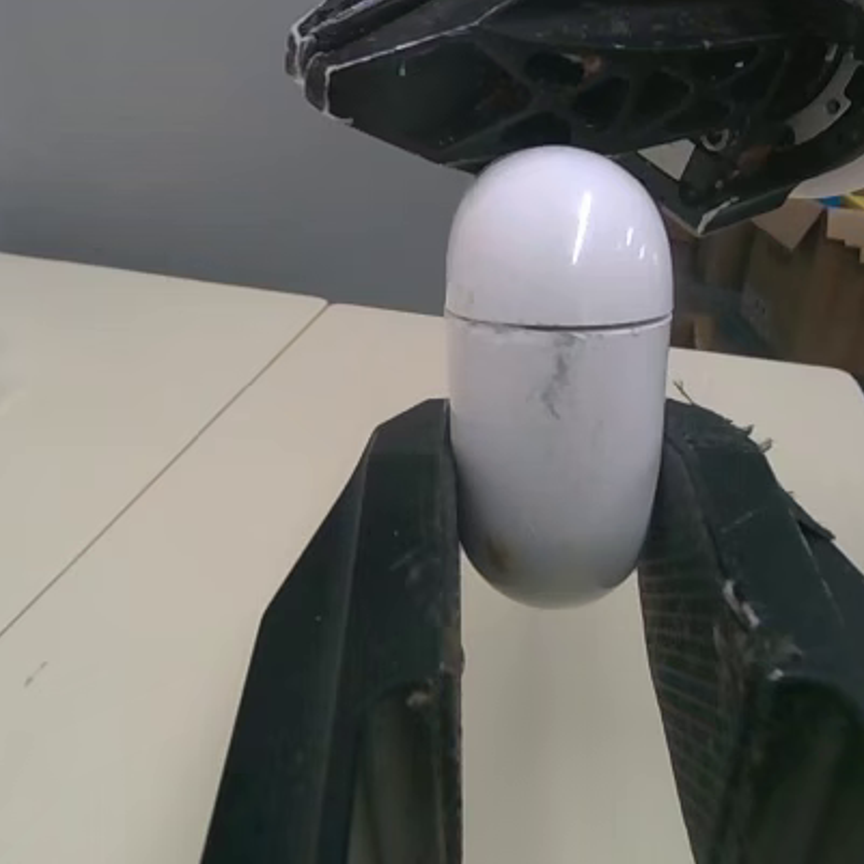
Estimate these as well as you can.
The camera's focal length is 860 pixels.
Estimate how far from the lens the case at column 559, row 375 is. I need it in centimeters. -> 7.4 centimeters
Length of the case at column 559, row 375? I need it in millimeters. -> 43 millimeters
